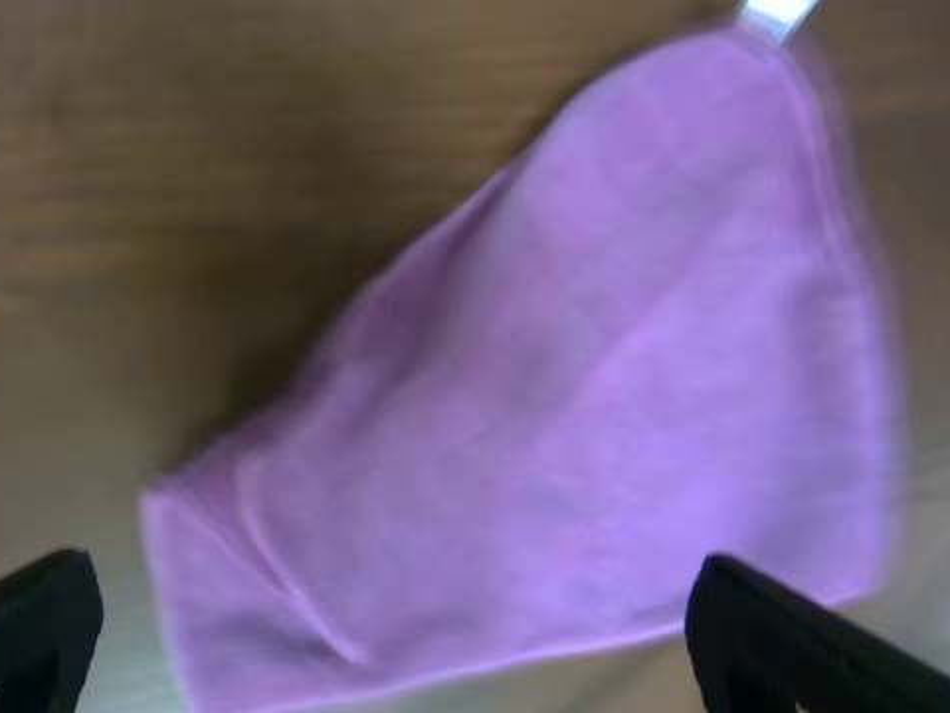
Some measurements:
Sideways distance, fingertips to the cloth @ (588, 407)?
3.2in right
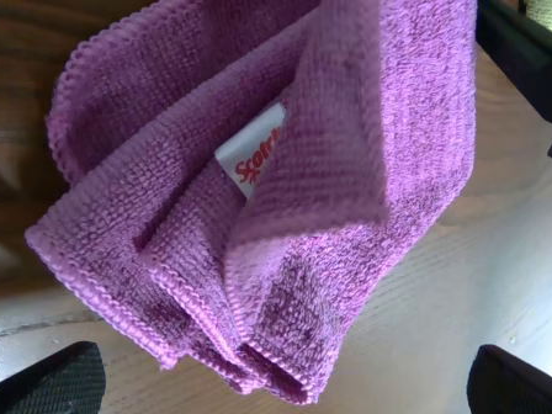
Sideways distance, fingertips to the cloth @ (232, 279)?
0.5in left
